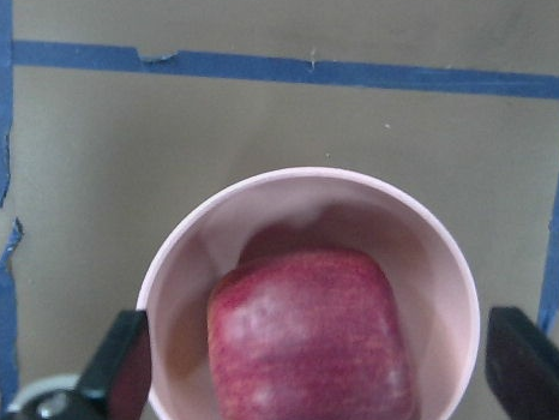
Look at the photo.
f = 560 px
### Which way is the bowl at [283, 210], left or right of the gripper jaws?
Easy: left.

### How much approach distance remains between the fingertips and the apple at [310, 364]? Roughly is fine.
Approximately 2 centimeters.

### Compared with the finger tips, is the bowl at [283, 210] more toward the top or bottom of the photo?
The bowl at [283, 210] is closer to the top edge than the finger tips.

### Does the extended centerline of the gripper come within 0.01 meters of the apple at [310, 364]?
nope

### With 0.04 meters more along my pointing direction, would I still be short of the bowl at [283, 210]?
yep

